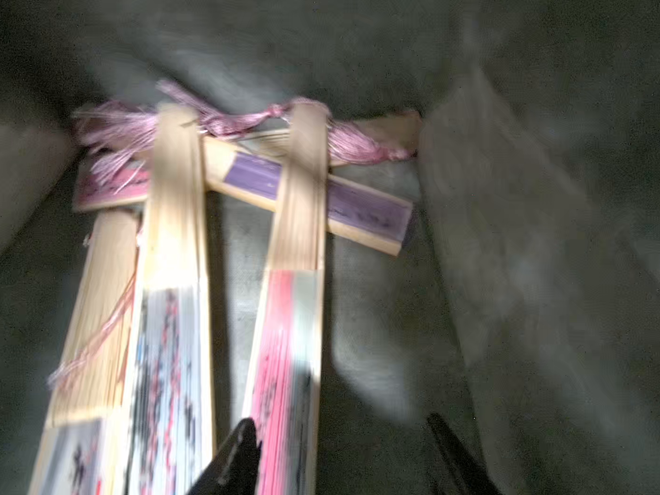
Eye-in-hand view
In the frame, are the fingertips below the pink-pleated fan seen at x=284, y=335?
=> Yes.
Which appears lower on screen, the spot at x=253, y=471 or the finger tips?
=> The spot at x=253, y=471 is lower in the image.
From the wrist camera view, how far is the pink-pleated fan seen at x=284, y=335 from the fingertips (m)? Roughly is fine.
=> About 0.07 m from the pink-pleated fan seen at x=284, y=335.
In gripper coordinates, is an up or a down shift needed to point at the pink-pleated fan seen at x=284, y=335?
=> To aim directly at the pink-pleated fan seen at x=284, y=335, the end effector must shift, in its own frame, down.
